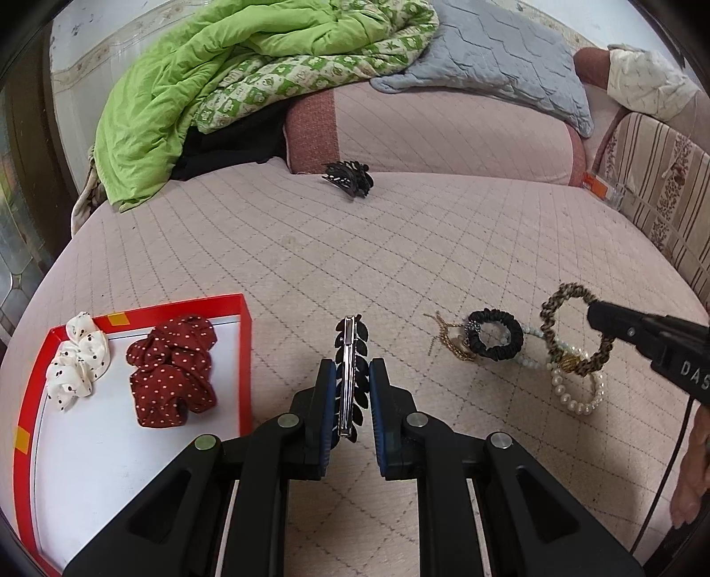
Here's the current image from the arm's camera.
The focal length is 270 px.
farther from camera: the dark red dotted scrunchie at (171,370) than the black scrunchie at (495,339)? Reply YES or NO.
NO
farther from camera: the pink quilted bed at (399,248) than the surface at (424,289)? Reply YES or NO.
YES
farther from camera: the black leaf-shaped hair clip at (350,355) than the red tray at (243,346)? Reply YES or NO.
NO
farther from camera: the surface at (207,364) than the surface at (247,170)? Reply YES or NO.
NO
farther from camera: the surface at (317,513) than the surface at (355,256)? Reply YES or NO.
NO
